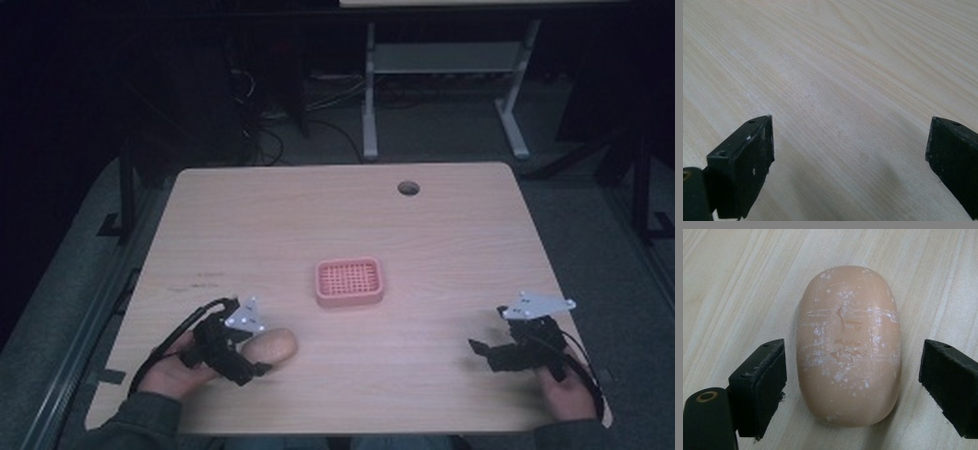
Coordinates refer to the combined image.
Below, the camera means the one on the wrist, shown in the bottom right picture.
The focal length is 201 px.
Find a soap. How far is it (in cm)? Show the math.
Position in the image: (849, 343)
Edge pixels: (848, 266), (848, 425)
Span in the image = 425 - 266 = 159 px
Real span: about 8.9 cm
Distance from the camera = focal length * real span / span in the image = 201 * 8.9 / 159 = 11.3 cm
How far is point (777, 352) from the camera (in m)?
0.086
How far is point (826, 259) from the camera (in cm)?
14.2
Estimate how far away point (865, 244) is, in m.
0.142
